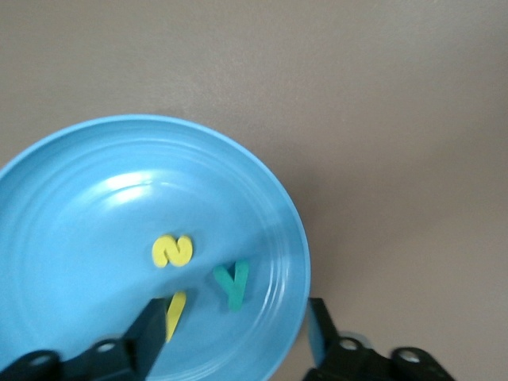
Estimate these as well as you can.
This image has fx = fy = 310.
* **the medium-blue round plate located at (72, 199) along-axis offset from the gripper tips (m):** 0.026
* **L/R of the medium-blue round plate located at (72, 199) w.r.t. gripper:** left
